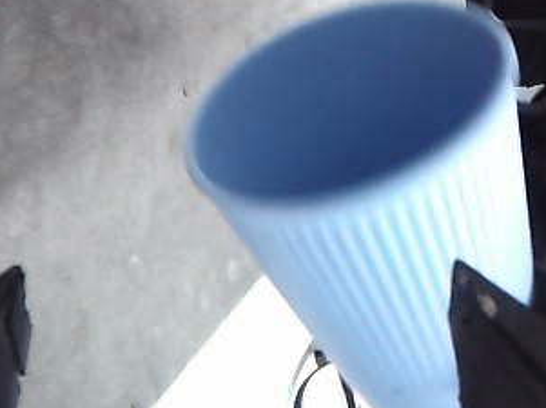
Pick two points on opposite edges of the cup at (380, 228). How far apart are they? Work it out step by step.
True size ≈ 6.2 cm
Opposite edges: (285, 299), (518, 126)
Size in the image = √((518 − 285)² + (299 − 126)²) = 290 px
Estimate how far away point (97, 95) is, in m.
0.39
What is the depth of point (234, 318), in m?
0.46
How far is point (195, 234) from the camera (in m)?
0.44
